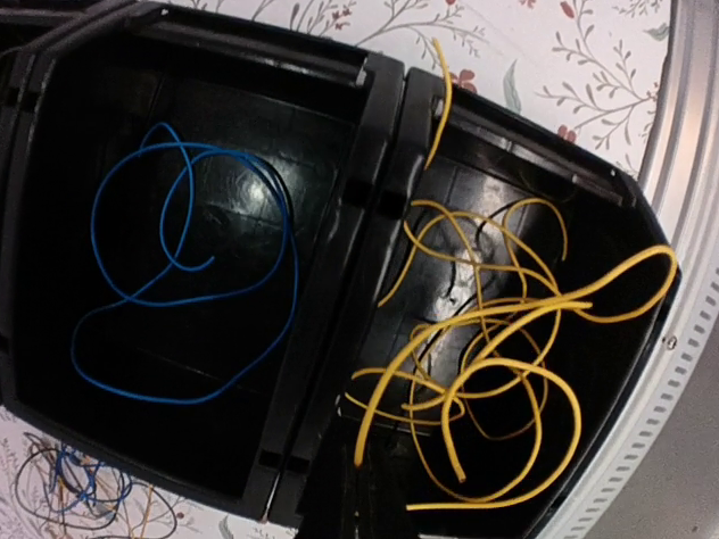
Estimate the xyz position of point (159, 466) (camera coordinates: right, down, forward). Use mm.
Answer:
(-74, 73, 118)

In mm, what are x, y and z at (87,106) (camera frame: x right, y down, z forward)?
(-105, -63, 115)

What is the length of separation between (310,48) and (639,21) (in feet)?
0.683

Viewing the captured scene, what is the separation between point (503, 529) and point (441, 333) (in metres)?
0.100

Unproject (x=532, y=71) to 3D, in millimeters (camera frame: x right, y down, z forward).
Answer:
(90, -102, 168)

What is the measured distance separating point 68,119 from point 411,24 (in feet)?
0.511

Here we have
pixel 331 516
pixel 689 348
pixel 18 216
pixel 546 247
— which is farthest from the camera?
pixel 689 348

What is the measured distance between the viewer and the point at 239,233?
174 mm

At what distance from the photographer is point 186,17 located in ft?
0.401

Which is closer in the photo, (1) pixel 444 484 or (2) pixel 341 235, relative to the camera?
(2) pixel 341 235

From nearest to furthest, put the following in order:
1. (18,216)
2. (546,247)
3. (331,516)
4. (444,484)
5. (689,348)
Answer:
(331,516), (18,216), (444,484), (546,247), (689,348)

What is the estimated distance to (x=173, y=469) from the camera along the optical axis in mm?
120

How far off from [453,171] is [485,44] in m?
0.069

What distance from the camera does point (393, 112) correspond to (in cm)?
10.5

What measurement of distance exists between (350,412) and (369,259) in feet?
0.396

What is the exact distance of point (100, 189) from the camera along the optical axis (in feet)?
0.447

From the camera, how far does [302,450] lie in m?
0.116

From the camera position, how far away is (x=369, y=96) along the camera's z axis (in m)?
0.109

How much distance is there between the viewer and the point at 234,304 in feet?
0.591

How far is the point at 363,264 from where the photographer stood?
0.104 meters

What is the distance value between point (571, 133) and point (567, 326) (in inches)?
3.97

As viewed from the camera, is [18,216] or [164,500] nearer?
[18,216]

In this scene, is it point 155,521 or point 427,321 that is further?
point 155,521
